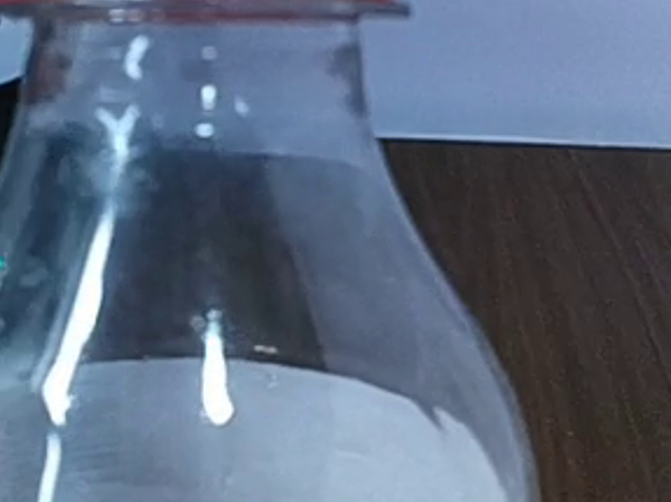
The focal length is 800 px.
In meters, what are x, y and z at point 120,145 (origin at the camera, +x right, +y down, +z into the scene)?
(-0.016, -0.008, 0.059)

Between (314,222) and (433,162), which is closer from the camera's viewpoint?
(314,222)

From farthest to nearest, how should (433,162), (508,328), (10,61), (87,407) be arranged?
(433,162)
(508,328)
(10,61)
(87,407)

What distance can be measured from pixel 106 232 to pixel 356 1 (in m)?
0.027

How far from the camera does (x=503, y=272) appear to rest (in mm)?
577

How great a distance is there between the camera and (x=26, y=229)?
61 millimetres

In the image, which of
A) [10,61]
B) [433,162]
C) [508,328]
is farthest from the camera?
[433,162]

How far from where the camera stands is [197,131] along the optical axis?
0.059 metres

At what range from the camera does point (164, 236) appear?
0.059 metres

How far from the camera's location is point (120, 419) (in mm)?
57

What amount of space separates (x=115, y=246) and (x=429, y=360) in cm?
2.8

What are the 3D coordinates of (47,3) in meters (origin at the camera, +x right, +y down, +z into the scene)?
(-0.022, -0.019, 0.056)

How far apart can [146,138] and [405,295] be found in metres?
0.026

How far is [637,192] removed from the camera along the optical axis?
0.657m

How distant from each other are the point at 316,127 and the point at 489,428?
0.102ft

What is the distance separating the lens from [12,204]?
0.064 meters

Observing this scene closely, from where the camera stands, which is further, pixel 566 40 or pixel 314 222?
pixel 566 40

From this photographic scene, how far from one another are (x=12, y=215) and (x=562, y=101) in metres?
0.723

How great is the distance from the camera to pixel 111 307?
0.058m

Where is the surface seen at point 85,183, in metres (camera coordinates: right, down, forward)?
(-0.019, -0.005, 0.059)

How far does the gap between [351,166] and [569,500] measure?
0.429 metres

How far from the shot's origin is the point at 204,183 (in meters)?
0.060

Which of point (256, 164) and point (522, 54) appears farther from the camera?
point (522, 54)
